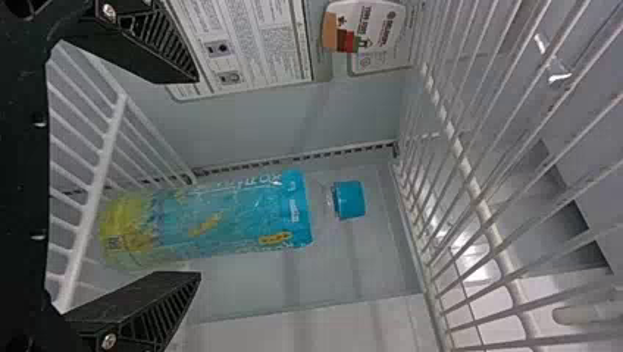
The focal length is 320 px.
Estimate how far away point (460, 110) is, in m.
0.231
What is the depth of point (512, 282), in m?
0.191
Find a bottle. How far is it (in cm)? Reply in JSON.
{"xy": [262, 213], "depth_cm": 23.2}
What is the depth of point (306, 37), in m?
0.281
